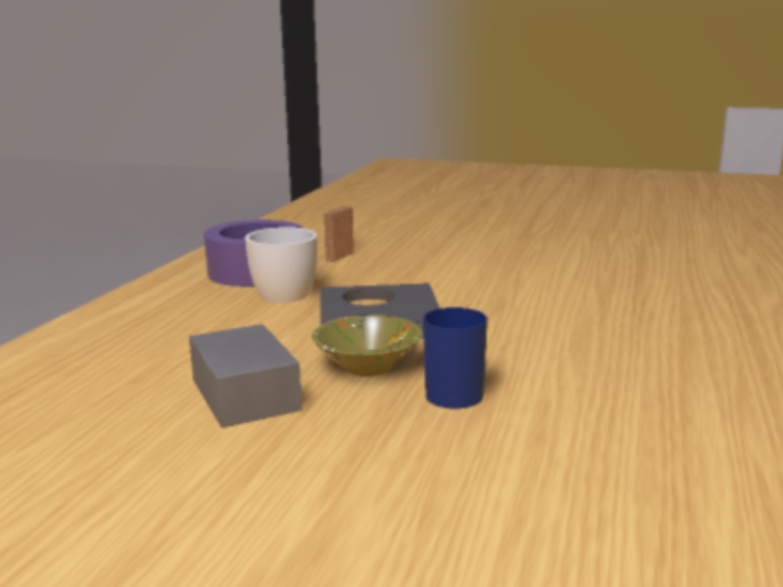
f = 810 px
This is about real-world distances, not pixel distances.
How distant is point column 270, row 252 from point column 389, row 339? approx. 18.1 cm
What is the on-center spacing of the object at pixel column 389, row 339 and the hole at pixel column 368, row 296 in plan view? approx. 14.6 cm
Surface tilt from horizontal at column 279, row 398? approx. 90°
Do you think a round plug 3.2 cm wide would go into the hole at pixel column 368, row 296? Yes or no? yes
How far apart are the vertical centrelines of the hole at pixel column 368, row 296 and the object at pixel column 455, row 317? approx. 21.5 cm
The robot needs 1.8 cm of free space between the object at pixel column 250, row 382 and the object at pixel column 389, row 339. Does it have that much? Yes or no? yes
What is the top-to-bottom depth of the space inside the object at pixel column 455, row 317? approx. 5.9 cm
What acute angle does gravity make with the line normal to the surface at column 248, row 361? approx. 1°
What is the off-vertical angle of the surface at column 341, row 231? approx. 0°
